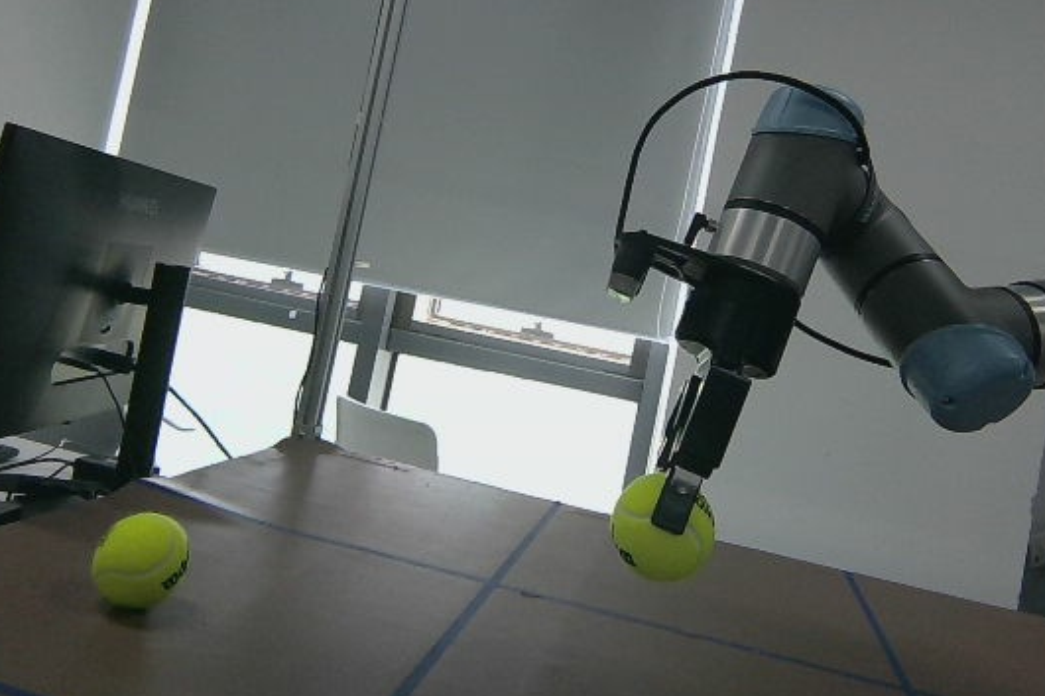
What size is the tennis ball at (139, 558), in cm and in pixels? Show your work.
Actual size ≈ 6.7 cm
Opposite edges: (139, 514), (139, 608)
Size in the image = 608 − 514 = 94 px
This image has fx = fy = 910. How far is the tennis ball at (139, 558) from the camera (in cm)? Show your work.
Depth = focal length × actual size ÷ size in the image = 910 × 6.7 ÷ 94 = 64.9 cm
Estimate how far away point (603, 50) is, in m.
2.598
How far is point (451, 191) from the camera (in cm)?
262.4
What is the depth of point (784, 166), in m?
0.638
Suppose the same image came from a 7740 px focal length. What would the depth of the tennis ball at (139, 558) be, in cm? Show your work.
Depth = focal length × actual size ÷ size in the image = 7740 × 6.7 ÷ 94 = 551.7 cm
